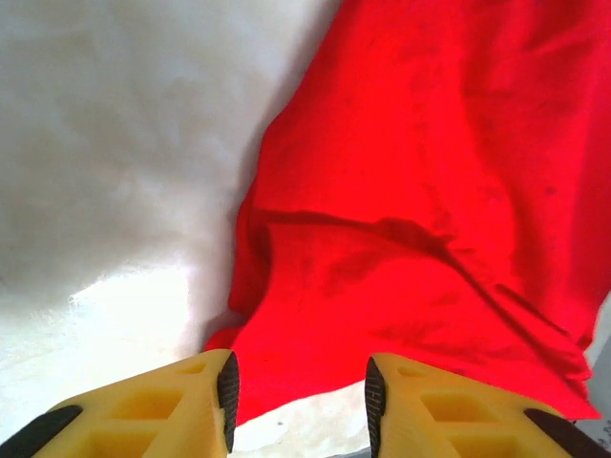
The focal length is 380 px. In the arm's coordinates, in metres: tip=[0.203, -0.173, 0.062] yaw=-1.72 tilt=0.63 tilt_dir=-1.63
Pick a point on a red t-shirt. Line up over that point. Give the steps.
Red t-shirt: pixel (430, 191)
Spot straight below the gripper: (215, 282)
Gap right in the picture ≈ 0.097 m
Gap up in the picture ≈ 0.020 m
Picture right, in the arm's axes = (cos(yaw), sin(yaw)) = (cos(-1.72), sin(-1.72)) = (-0.149, -0.989)
Picture up, in the arm's axes = (-sin(yaw), cos(yaw)) = (0.989, -0.149)
Move = gap right · picture right + gap up · picture up = 0.097 · (-0.149, -0.989) + 0.020 · (0.989, -0.149) = (0.005, -0.099) m
New position = tip + move = (0.203, -0.173) + (0.005, -0.099) = (0.208, -0.272) m
Length of the move = √(0.005² + (-0.099)²) = 0.099 m
Already lined up (within 0.02 m)? 0.099 ≥ 0.02, so no
